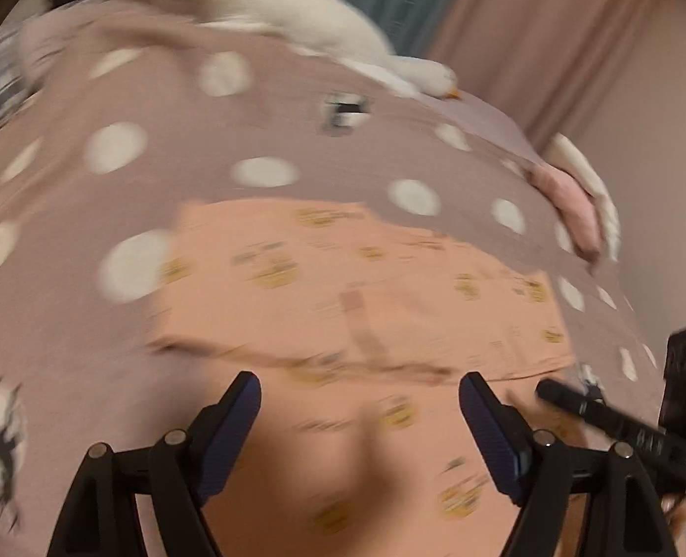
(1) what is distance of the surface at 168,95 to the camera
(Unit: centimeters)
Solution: 29.6 cm
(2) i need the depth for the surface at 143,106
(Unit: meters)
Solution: 0.278 m
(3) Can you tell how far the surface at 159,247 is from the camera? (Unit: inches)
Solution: 8.7 in
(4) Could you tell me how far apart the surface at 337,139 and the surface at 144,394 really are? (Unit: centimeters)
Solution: 38.8 cm
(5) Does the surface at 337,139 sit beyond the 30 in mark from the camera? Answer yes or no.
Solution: No
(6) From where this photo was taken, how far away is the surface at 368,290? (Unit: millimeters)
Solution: 267 mm
